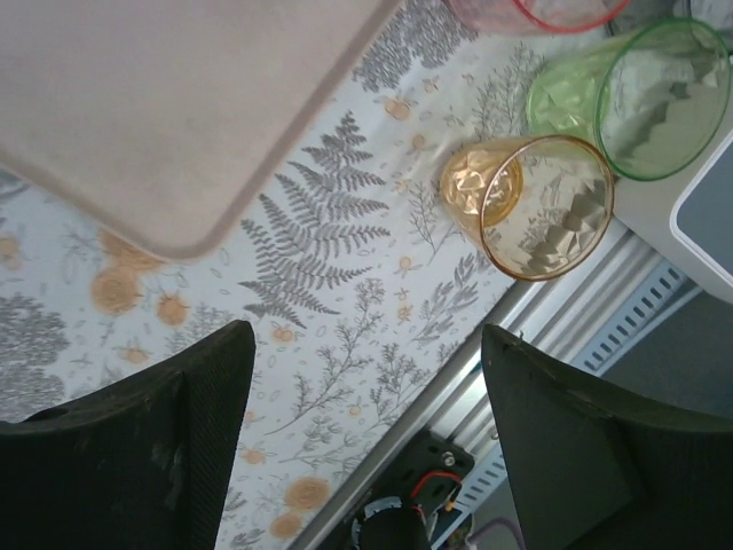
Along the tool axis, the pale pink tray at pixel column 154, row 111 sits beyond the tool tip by 0.166 m.
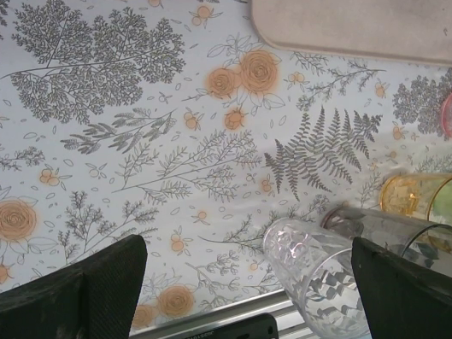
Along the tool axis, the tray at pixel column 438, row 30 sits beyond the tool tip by 0.337 m.
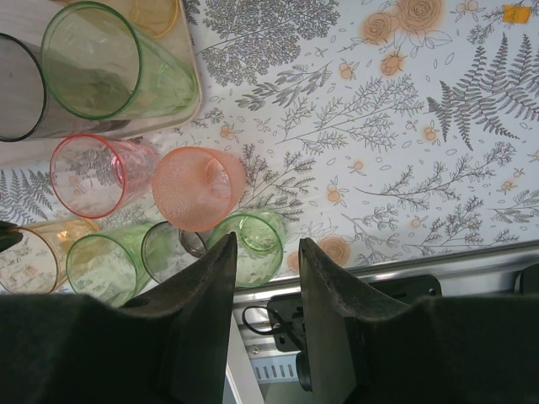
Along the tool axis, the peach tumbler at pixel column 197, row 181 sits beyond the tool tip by 0.182 m.
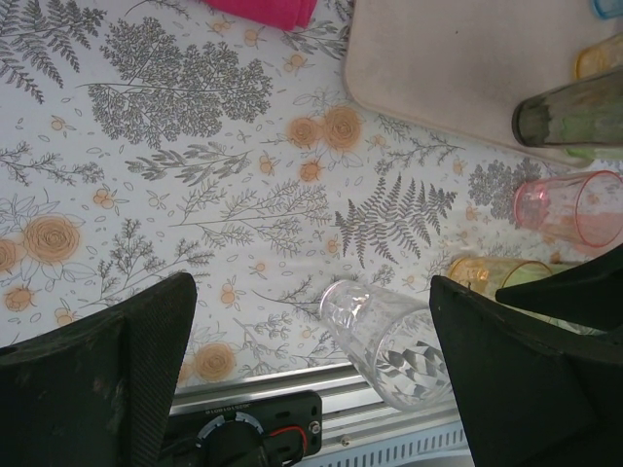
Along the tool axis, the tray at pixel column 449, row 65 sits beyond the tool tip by 0.334 m.
